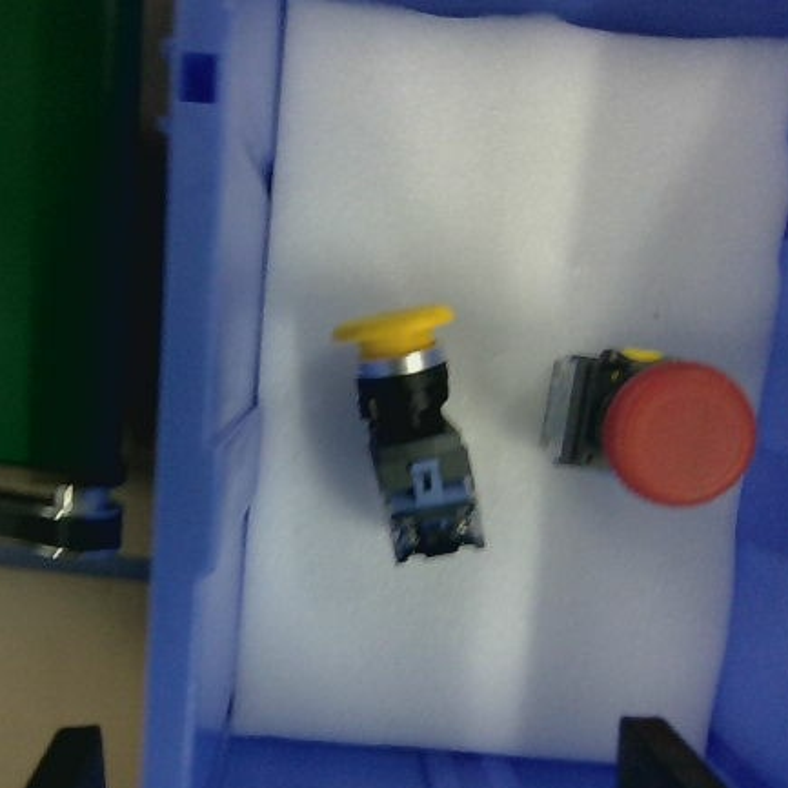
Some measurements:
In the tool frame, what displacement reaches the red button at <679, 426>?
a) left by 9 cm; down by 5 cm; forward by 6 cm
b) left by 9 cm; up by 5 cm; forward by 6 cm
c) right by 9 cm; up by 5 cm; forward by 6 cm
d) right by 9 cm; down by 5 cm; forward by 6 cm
c) right by 9 cm; up by 5 cm; forward by 6 cm

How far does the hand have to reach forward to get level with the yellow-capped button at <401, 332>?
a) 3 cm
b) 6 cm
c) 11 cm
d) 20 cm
c) 11 cm

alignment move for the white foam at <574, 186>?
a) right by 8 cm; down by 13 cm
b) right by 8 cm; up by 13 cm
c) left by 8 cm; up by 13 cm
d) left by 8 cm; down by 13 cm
b) right by 8 cm; up by 13 cm

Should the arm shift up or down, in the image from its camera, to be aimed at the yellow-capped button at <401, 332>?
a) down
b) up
b) up

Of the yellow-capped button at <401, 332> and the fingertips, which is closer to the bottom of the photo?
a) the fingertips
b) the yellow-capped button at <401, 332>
a) the fingertips

